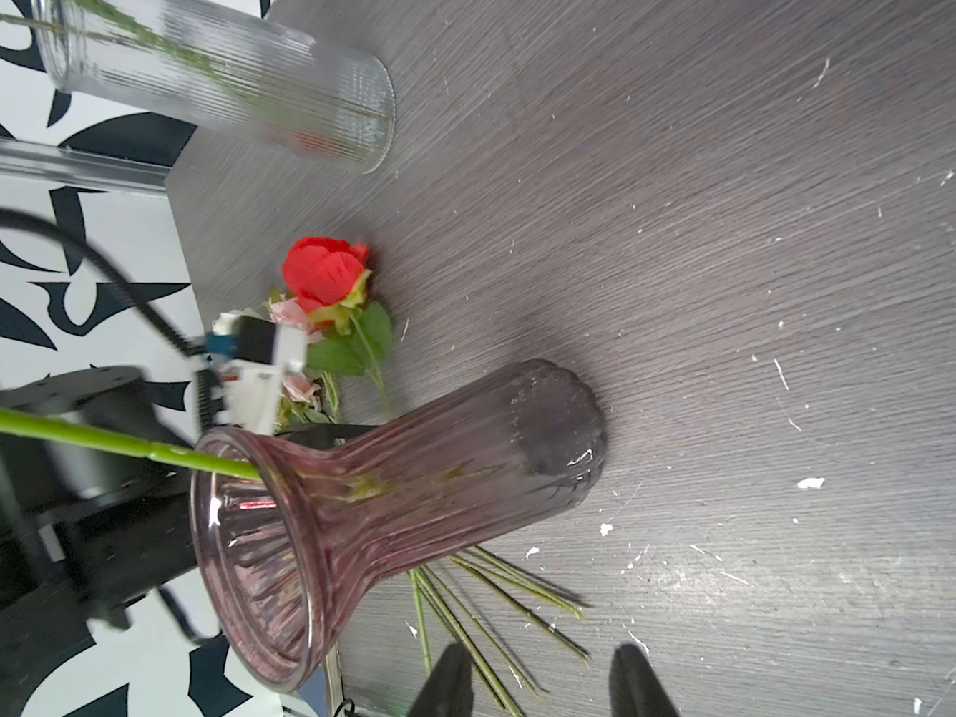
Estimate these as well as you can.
- Imagine looking back at the camera from the far side of the scene. Would the red rose at 324,264 be on your right or left compared to the vase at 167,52?
- Left
- To avoid crossing, the arm entering from the image's right edge should take which object, the vase or the red rose at 324,264?
- The red rose
- Counting pixel rows from the top of the image, which of the red rose at 324,264 or the vase has the higher row index?
- The red rose
